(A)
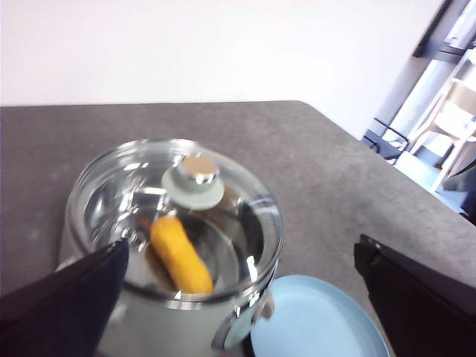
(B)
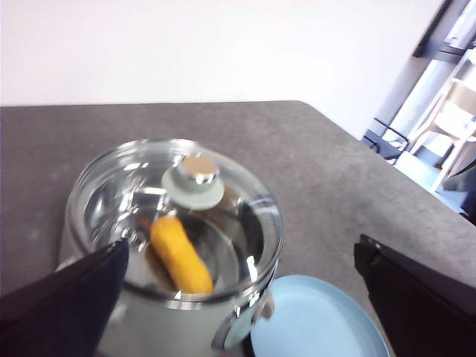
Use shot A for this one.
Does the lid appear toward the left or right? left
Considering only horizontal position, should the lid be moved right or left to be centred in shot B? right
